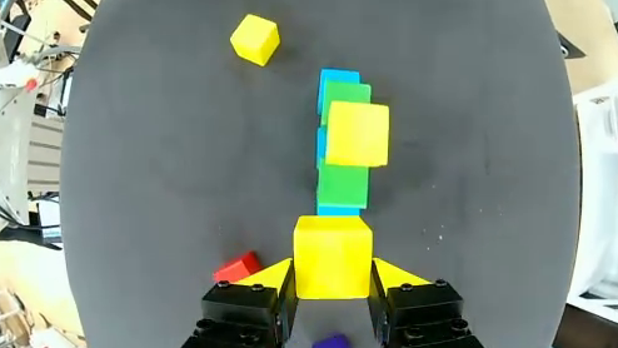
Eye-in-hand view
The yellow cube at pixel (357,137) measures 3.0 cm across.
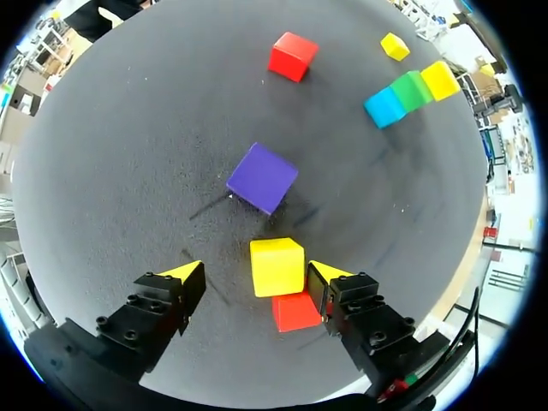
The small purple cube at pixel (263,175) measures 2.9 cm across.
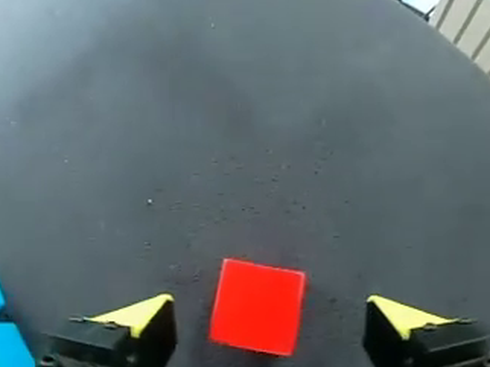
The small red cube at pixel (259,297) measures 3.0 cm across.
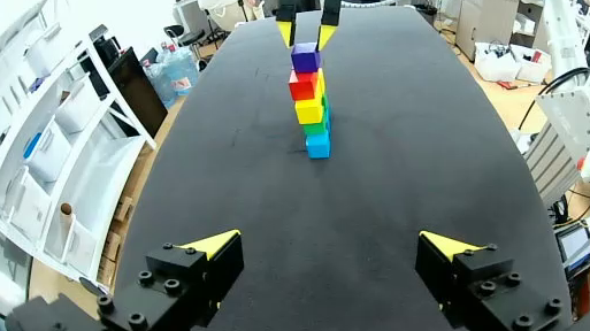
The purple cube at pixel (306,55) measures 3.7 cm across.
